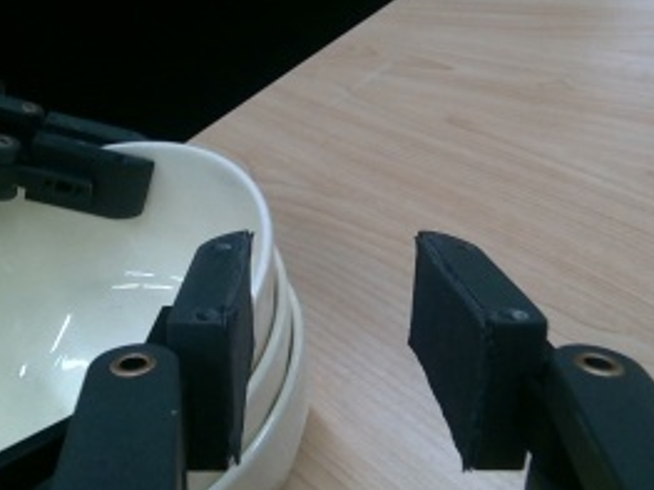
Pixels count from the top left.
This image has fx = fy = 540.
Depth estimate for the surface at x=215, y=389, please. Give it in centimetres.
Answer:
7.3 cm
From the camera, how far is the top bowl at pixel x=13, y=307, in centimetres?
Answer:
17.8 cm
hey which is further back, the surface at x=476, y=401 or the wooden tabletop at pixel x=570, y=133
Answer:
The wooden tabletop at pixel x=570, y=133
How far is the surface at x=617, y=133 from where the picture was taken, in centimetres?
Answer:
29.8 cm
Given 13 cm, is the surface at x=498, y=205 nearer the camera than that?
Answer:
No
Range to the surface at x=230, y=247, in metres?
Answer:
0.095 m
